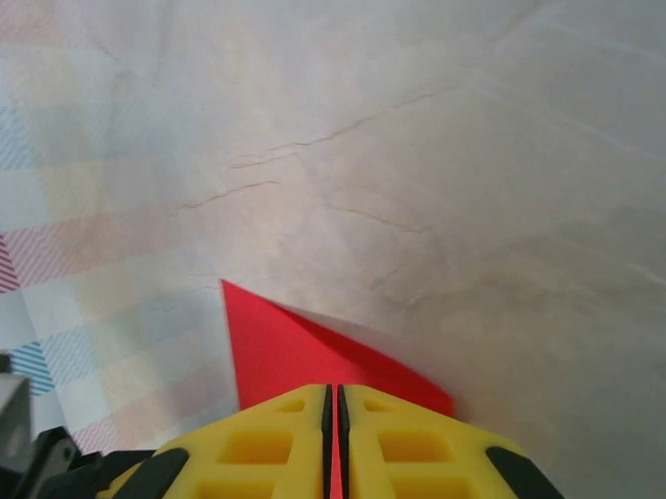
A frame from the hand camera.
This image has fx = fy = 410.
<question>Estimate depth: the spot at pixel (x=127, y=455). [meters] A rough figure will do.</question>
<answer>0.17</answer>
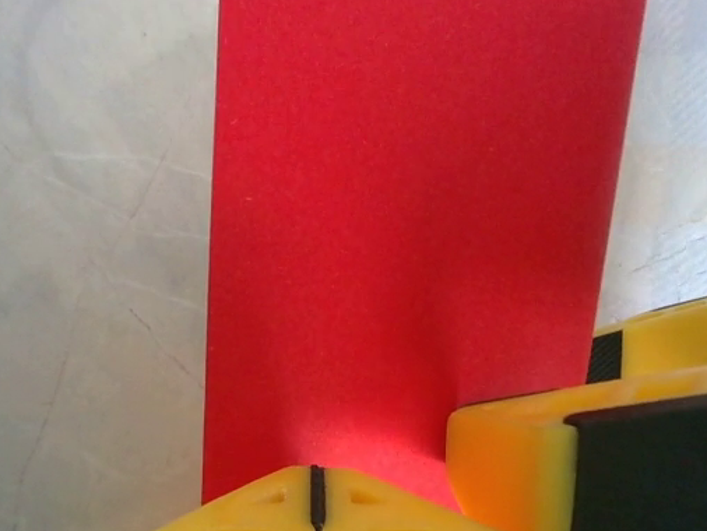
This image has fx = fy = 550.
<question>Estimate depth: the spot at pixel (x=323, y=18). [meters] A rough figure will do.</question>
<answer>0.09</answer>
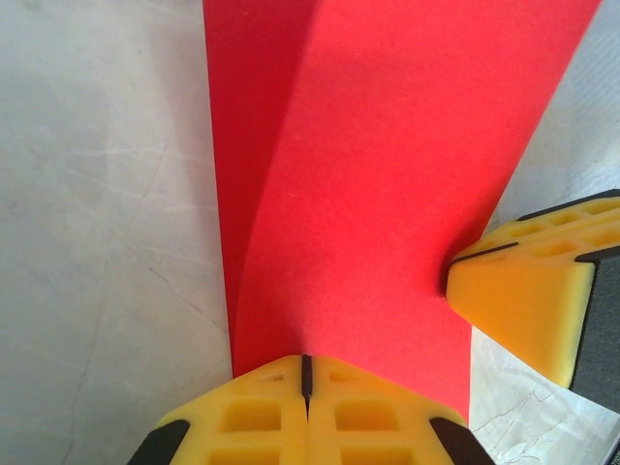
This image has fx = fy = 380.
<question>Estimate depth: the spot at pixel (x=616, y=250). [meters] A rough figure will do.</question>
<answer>0.09</answer>
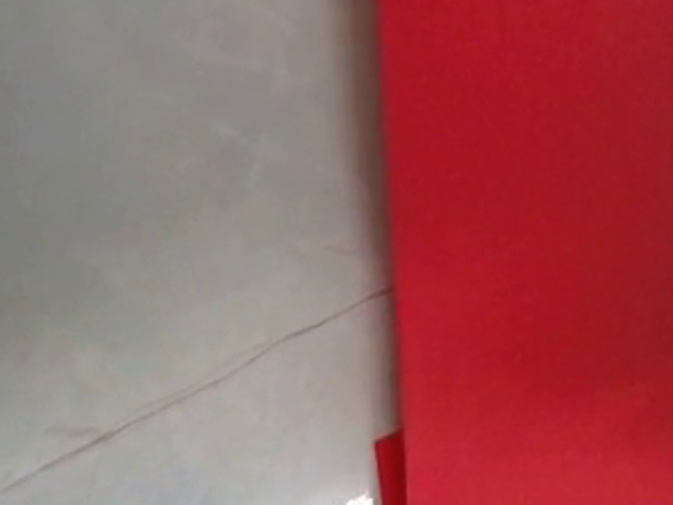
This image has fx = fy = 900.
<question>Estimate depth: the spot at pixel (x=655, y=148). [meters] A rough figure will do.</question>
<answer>0.18</answer>
